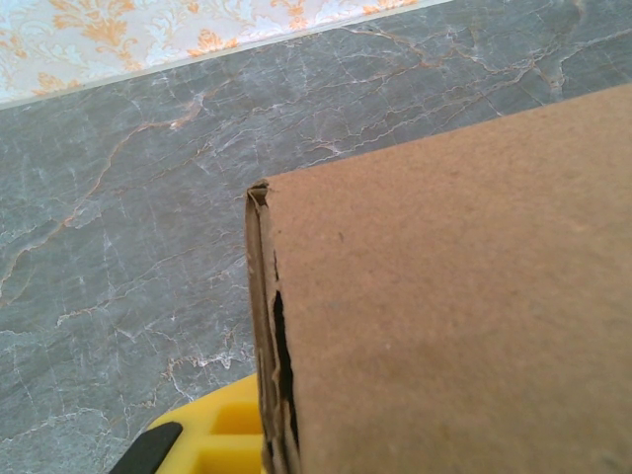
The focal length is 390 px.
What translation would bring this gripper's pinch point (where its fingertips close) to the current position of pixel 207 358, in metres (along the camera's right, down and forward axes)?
(-0.057, 0.030, 0.114)

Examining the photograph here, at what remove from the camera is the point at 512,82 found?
0.235 meters

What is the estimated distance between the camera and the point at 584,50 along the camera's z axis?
234 mm

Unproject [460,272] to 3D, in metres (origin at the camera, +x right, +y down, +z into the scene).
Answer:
(0.022, 0.005, 0.057)

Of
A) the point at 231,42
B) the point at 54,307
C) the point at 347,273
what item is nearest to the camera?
the point at 347,273

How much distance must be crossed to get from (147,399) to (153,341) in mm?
30

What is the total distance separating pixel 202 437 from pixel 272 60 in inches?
10.55

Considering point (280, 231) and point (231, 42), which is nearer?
point (280, 231)

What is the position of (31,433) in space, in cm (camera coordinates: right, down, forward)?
(-15.3, 10.7, 21.0)

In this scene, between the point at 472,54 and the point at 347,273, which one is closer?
the point at 347,273

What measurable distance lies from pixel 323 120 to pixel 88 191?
0.166 m

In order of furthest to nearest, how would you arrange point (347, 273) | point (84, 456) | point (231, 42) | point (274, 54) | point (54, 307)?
point (231, 42), point (274, 54), point (54, 307), point (84, 456), point (347, 273)

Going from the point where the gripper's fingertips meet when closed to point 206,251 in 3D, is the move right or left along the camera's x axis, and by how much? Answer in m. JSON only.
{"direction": "left", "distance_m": 0.063}

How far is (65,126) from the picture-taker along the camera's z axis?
29.0 centimetres

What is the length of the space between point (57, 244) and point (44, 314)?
0.151ft

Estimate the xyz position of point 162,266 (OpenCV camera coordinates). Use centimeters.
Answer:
(-8.9, 1.7, 23.3)

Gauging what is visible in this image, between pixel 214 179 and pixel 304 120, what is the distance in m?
0.069

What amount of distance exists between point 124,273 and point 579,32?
0.317 meters

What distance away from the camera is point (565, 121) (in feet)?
0.231

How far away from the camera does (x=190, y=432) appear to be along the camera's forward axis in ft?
0.202

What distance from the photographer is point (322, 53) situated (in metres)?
0.270

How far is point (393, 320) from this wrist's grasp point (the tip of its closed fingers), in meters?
0.046

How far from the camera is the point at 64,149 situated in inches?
11.10

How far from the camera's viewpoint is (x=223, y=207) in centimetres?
23.9

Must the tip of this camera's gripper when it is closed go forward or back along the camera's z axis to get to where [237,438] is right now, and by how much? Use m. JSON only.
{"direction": "back", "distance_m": 0.033}

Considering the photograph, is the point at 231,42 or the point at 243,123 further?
the point at 231,42

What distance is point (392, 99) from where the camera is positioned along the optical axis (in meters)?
0.246
